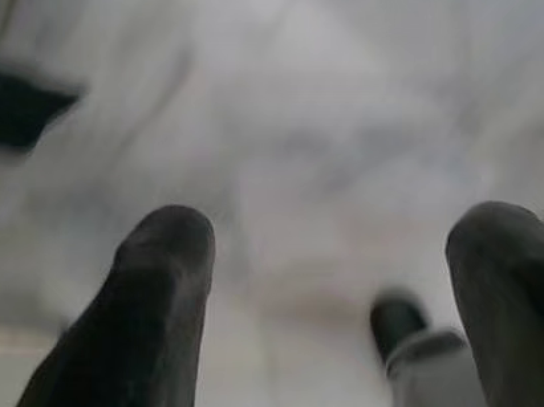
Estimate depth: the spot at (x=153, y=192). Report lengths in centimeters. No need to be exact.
67 centimeters.

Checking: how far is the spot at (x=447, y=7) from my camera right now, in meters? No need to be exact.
0.61 meters.

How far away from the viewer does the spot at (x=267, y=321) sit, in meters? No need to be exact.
0.65 meters.

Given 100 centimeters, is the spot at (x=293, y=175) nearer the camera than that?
Yes.

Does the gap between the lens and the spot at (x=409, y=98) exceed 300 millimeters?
Yes.

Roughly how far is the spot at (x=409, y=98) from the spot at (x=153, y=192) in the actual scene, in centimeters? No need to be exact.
33 centimeters.

